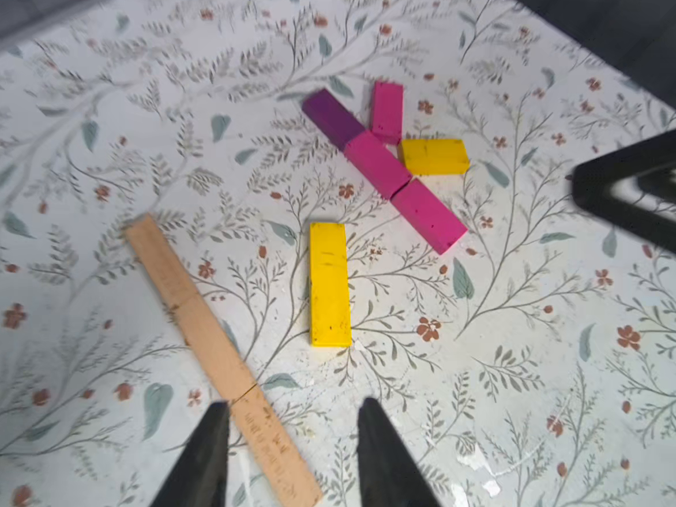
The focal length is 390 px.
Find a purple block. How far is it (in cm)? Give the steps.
Pixel: (323, 109)
Endpoints: (311, 95), (352, 139)
Apparent span = sqrt((352 - 311)**2 + (139 - 95)**2) = 60 px
Physical span ~ 5.7 cm
Depth = focal length * physical span / apparent span = 390 * 5.7 / 60 = 37.0 cm
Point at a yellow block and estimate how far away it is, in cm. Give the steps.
Pixel: (331, 311)
Endpoints: (329, 223), (331, 346)
Apparent span = sqrt((331 - 329)**2 + (346 - 223)**2) = 123 px
Physical span ~ 8.9 cm
Depth = focal length * physical span / apparent span = 390 * 8.9 / 123 = 28.2 cm
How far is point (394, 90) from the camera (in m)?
0.383
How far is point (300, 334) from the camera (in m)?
0.295
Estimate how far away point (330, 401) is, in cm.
27.7
